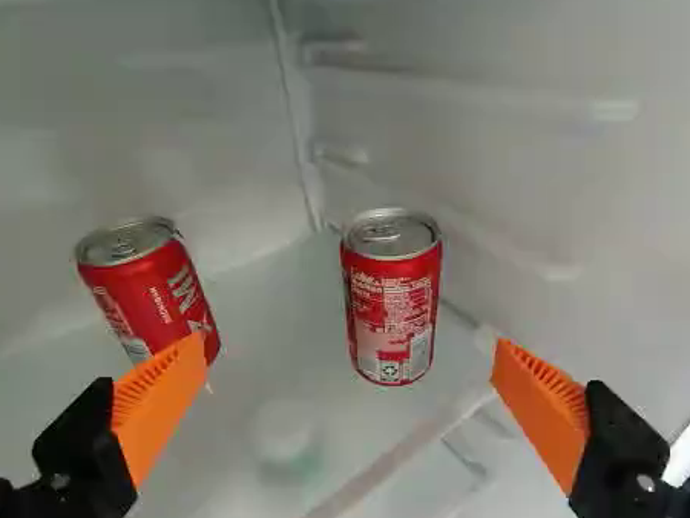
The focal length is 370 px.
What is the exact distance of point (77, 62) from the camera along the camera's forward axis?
0.853 feet

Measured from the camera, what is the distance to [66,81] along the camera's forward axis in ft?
0.856

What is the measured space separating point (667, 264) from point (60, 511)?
0.774ft

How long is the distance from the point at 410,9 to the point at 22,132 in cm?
27.4

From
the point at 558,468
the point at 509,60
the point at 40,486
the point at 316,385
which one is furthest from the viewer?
the point at 316,385

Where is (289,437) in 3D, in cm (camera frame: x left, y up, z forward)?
(3.3, -10.7, 21.8)

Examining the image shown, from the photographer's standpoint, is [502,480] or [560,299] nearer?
[560,299]

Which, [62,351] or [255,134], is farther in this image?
[255,134]

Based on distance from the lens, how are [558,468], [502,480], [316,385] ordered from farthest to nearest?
[502,480]
[316,385]
[558,468]

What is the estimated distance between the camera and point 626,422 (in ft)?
0.362

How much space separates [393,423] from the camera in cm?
21.9

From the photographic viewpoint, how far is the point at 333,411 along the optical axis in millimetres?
230

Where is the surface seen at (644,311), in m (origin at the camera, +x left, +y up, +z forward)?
(-0.147, -0.026, 0.174)

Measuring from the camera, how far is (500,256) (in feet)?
0.763

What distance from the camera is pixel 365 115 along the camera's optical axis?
0.947 ft

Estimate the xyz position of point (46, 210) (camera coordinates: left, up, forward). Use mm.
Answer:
(227, 37, 282)

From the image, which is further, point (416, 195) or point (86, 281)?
point (416, 195)

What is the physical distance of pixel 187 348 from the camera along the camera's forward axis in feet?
0.538

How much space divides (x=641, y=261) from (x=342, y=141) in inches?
9.42

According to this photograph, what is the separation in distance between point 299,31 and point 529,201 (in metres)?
0.246

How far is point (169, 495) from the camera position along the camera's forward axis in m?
0.196

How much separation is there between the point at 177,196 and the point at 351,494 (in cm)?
27.6

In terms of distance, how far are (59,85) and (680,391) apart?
1.385ft
